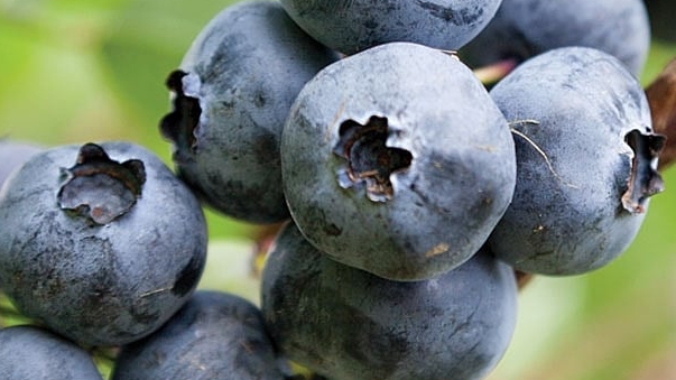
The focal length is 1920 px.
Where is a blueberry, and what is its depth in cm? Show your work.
Location: (388, 320)
Edges: (262, 302), (509, 340)
Size in the image = √((509 − 262)² + (340 − 302)²) = 250 px
Real size ≈ 1.6 cm
Depth = focal length × real size ÷ size in the image = 1920 × 1.6 ÷ 250 = 12.3 cm
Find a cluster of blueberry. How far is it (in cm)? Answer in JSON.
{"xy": [286, 153], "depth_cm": 11.9}
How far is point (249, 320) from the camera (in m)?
0.133
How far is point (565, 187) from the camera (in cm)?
12.1
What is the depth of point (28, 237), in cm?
12.6
